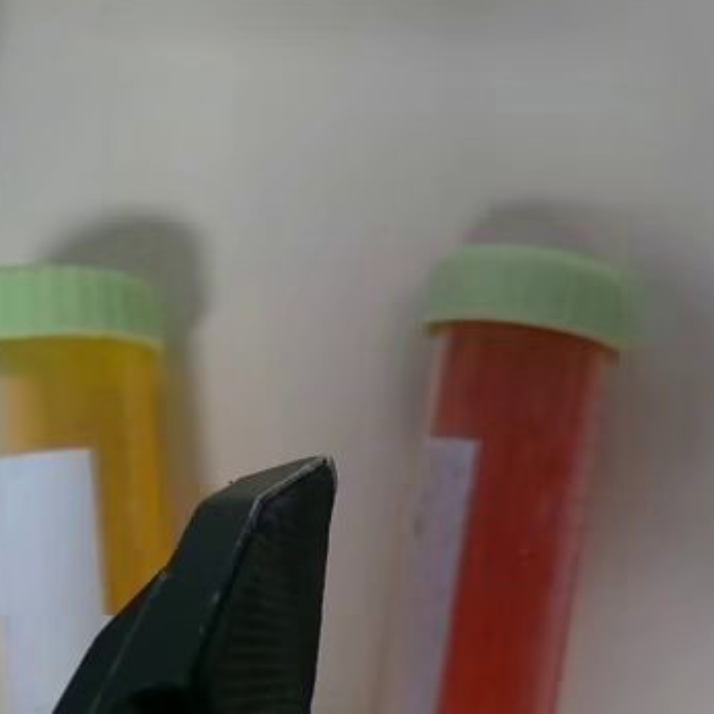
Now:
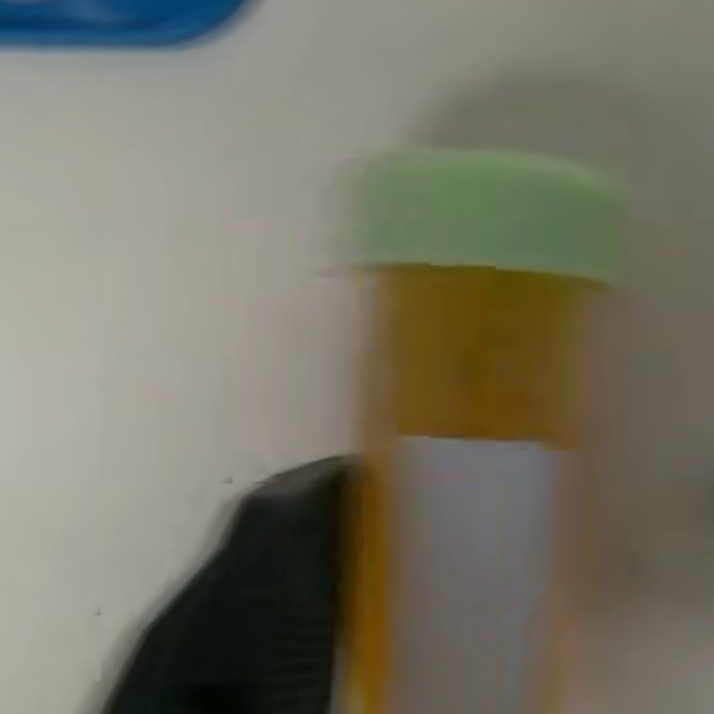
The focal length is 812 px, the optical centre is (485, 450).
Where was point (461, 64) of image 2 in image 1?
[114, 220]
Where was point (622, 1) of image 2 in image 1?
[217, 162]
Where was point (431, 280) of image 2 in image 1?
[59, 358]
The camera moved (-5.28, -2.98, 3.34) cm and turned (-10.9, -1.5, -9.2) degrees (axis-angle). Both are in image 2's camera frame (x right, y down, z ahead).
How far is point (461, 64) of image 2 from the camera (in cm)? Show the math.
Same point in image 1: (114, 220)
Lens distortion: small
Without the rotation = (114, 220) rotated by (10.9, 1.5, 9.2) degrees = (167, -15)
Shift in x = 167 − 461 = -294 px
Pixels from centre = 167 − 485 = -318 px
Depth = (focal length × move right − pixels from centre × move ahead) / shift = (812 × (-5.28) − (-318) × 3.34) / (-294) = (-4287.36 − (-1062.12)) / (-294) = -3225.24 / (-294) = 11.0 cm
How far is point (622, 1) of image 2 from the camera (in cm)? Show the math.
Same point in image 1: (217, 162)
Lens distortion: too large to triangulate
Depth by eye ≈ 10.5 cm
